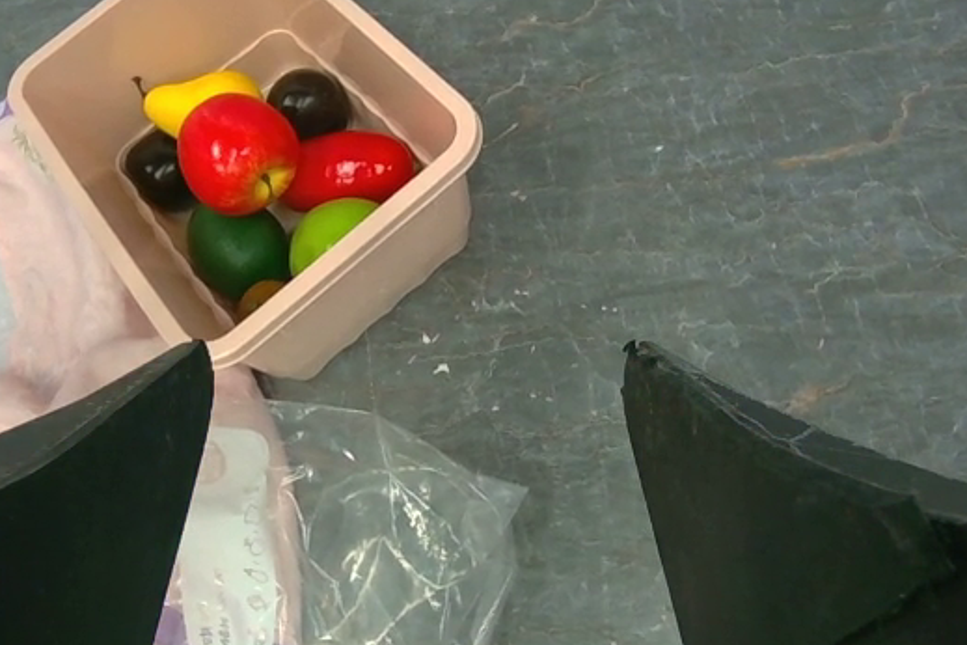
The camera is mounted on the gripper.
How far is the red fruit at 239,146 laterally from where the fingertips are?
left 4.5 in
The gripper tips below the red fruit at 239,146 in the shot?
yes
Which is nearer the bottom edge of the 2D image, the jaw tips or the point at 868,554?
the point at 868,554
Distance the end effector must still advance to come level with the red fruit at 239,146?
10.7 in
